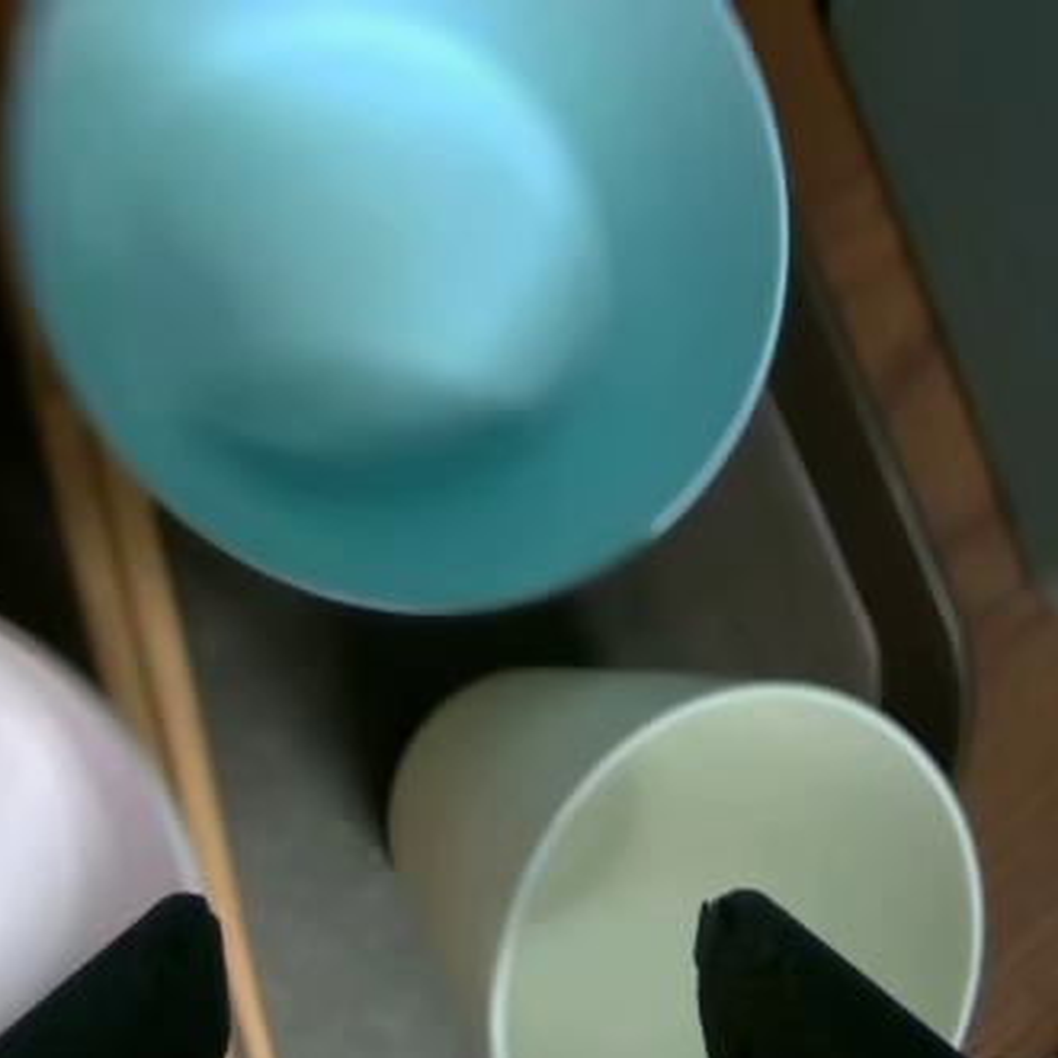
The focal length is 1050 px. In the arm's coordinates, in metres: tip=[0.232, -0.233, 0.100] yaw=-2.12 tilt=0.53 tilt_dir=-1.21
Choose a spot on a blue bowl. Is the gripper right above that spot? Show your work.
Blue bowl: at (405, 213)
Going straight down, the gripper lands at: (256, 732)
Offset right in the picture ≈ 0.026 m
Offset up in the picture ≈ 0.098 m
Picture right, in the arm's axes = (cos(yaw), sin(yaw)) = (cos(-2.12), sin(-2.12)) = (-0.522, -0.853)
Picture up, in the arm's axes = (-sin(yaw), cos(yaw)) = (0.853, -0.522)
Move = offset right · picture right + offset up · picture up = 0.026 · (-0.522, -0.853) + 0.098 · (0.853, -0.522) = (0.070, -0.073) m
New position = tip + move = (0.232, -0.233) + (0.070, -0.073) = (0.302, -0.306) m
Length of the move = √(0.070² + (-0.073)²) = 0.101 m
Lined up (within 0.02 m)? 0.101 ≥ 0.02, so no
